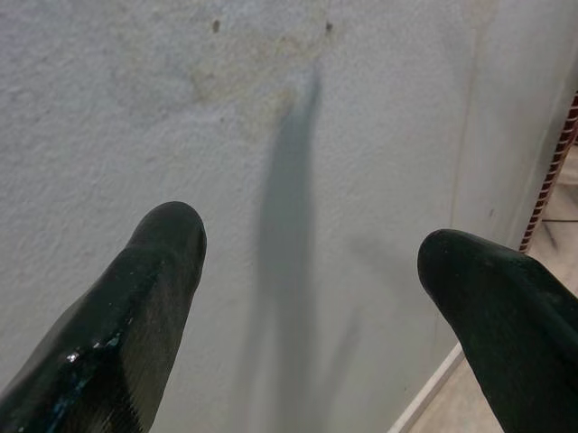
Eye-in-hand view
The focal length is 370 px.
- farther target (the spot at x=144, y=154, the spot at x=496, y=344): the spot at x=144, y=154
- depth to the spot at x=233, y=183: 183 millimeters
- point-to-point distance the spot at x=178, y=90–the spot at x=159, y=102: 9 millimeters
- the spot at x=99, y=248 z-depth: 152 millimeters
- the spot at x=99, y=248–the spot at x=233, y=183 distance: 66 millimeters
